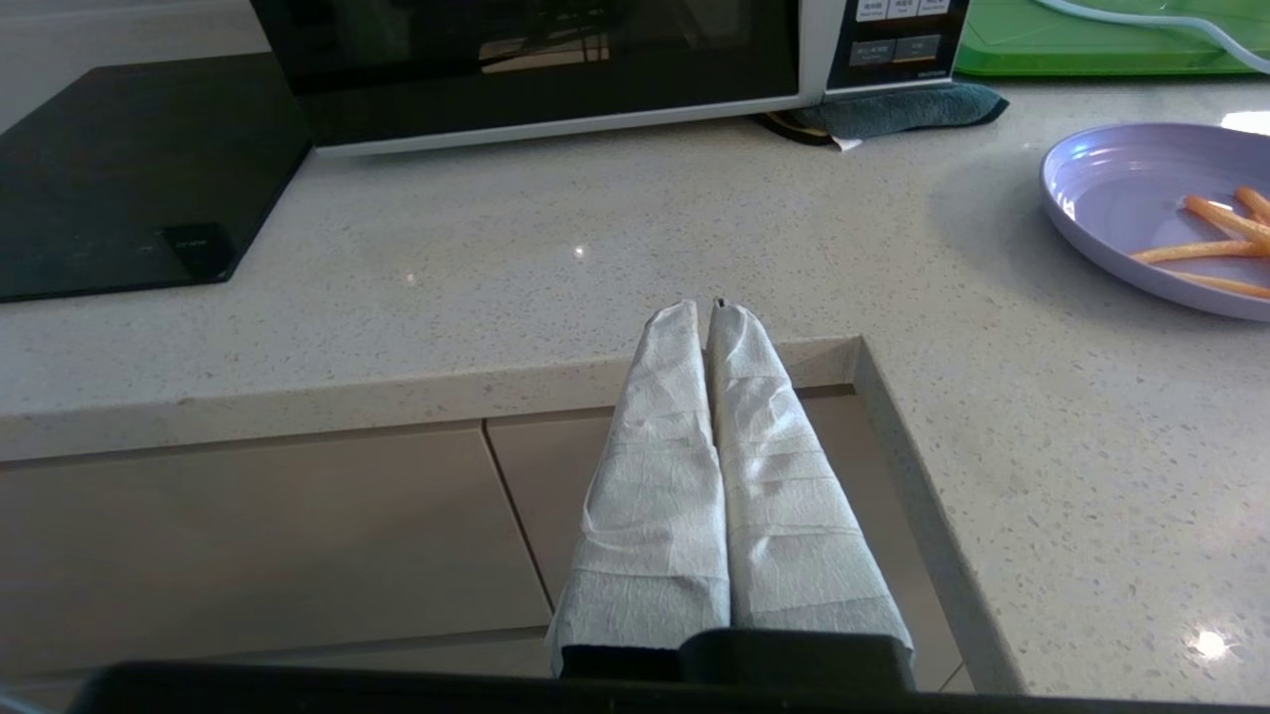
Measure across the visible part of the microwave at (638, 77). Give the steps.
Actual size ~ 47.4 cm
Endpoints: (286, 77), (950, 77)
Size in pixels = 950 - 286 = 664 px
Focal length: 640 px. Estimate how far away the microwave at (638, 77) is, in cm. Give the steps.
Depth = focal length * actual size / size in pixels = 640 * 47.4 / 664 = 45.7 cm
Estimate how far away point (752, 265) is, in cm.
38.6
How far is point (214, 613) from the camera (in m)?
0.478
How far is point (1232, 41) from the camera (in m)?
0.520
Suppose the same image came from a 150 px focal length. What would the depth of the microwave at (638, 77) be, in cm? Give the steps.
Depth = focal length * actual size / size in pixels = 150 * 47.4 / 664 = 10.7 cm
